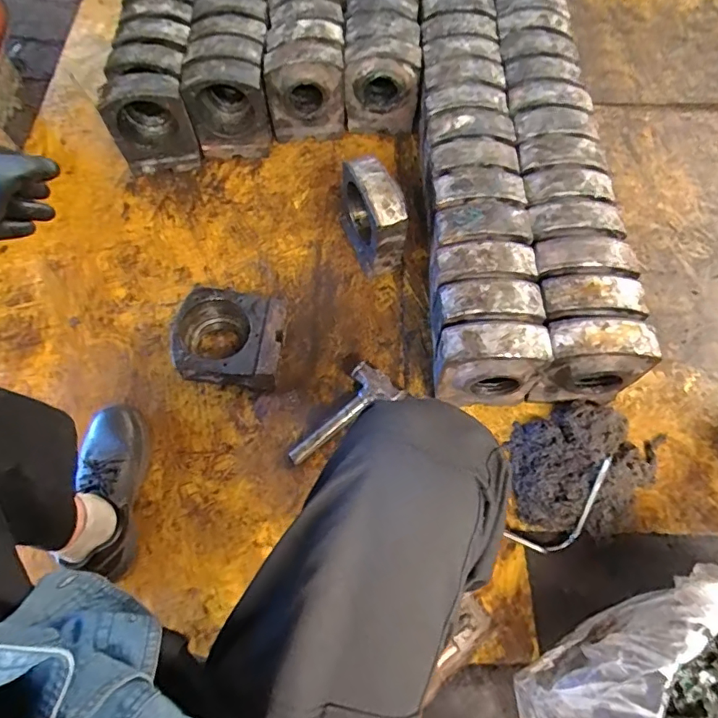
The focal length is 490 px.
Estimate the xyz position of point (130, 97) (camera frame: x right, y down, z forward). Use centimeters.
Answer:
(-37.2, -42.5, 80.3)

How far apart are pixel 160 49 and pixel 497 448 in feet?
2.819

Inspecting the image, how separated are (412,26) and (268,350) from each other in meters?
0.720

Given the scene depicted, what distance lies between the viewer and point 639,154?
111.9 centimetres

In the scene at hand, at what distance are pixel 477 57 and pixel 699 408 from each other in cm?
77.7

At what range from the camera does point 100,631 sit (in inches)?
14.47

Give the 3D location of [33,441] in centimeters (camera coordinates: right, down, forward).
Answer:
(-37.9, 9.6, 57.4)

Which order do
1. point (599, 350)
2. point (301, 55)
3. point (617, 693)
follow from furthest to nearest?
point (301, 55) > point (599, 350) > point (617, 693)

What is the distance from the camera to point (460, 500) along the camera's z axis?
13.03 inches

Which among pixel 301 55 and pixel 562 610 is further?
pixel 301 55

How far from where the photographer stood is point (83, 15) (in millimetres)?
896

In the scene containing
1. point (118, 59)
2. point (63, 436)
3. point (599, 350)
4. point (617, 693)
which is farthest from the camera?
point (118, 59)

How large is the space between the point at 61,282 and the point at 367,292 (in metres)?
0.589

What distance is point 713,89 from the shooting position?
1190 mm

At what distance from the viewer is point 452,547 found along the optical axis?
33.0cm

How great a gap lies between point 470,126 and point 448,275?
309 millimetres

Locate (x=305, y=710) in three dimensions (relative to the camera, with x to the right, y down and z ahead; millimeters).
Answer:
(-34, 222, 310)

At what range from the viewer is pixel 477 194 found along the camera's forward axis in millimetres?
835

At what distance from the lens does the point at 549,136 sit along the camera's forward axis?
0.887 m

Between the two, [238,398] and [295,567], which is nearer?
[295,567]

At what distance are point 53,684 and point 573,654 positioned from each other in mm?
656

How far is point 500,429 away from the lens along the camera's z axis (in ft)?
2.843

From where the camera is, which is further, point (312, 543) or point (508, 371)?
point (508, 371)
